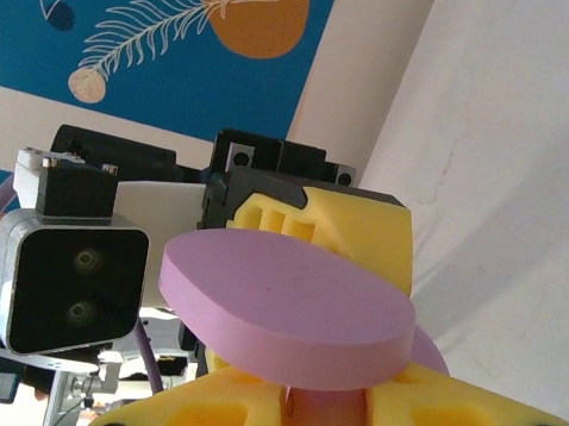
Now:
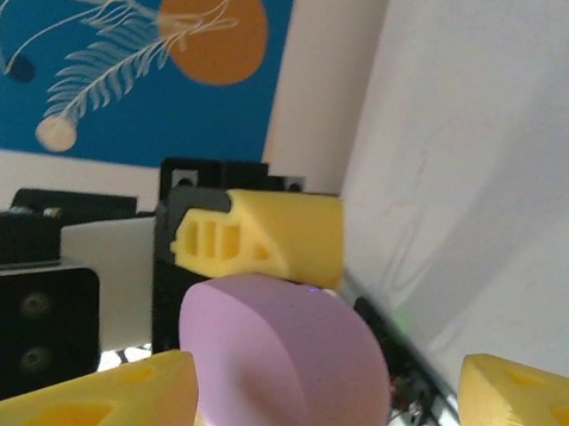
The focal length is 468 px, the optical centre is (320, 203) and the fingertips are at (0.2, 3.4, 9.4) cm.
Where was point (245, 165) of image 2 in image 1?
[303, 148]
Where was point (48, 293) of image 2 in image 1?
[99, 250]
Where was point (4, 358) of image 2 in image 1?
[52, 308]
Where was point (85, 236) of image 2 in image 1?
[135, 194]
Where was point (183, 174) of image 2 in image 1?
[240, 149]
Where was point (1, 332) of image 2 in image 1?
[50, 284]
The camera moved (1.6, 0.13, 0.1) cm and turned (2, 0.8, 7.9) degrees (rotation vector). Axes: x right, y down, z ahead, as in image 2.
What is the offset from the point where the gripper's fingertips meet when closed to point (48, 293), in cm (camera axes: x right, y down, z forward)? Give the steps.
Same point in image 1: (99, 250)
Lens distortion: small
With the camera's turn undone = (99, 250) rotated by (-2, -0.8, -7.9) degrees = (100, 298)
Disparity in x = 100 - 48 = 52 px
Pixels from centre = 100 - 320 = -220 px
Depth = (focal length × move right - pixels from centre × move ahead) / disparity = (468 × 1.6 - (-220) × 0.1) / 52 = (748.8 - (-22)) / 52 = 770.8 / 52 = 14.8 cm
Right of the camera = (x - centre x) × depth / focal length = (48 - 320) × 14.8 / 468 = -8.6 cm
Down from the camera = (y - centre y) × depth / focal length = (293 - 203) × 14.8 / 468 = 2.8 cm
From the fingertips = (right, down, depth) - fingertips = (-8.6, 2.8, 14.8) - (0.2, 3.4, 9.4) = (-8.8, -0.6, 5.4) cm
Between the fingers? no
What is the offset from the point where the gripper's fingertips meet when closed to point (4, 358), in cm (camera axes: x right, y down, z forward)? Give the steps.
Same point in image 1: (52, 308)
Lens distortion: small
With the camera's turn undone = (52, 308) rotated by (-2, -0.8, -7.9) degrees = (59, 363)
Disparity in x = 59 - 4 = 55 px
Pixels from centre = 59 - 320 = -261 px
Depth = (focal length × move right - pixels from centre × move ahead) / disparity = (468 × 1.6 - (-261) × 0.1) / 55 = (748.8 - (-26.1)) / 55 = 774.9 / 55 = 14.1 cm
Right of the camera = (x - centre x) × depth / focal length = (4 - 320) × 14.1 / 468 = -9.5 cm
Down from the camera = (y - centre y) × depth / focal length = (358 - 203) × 14.1 / 468 = 4.7 cm
From the fingertips = (right, down, depth) - fingertips = (-9.5, 4.7, 14.1) - (0.2, 3.4, 9.4) = (-9.7, 1.3, 4.7) cm
Between the fingers? no
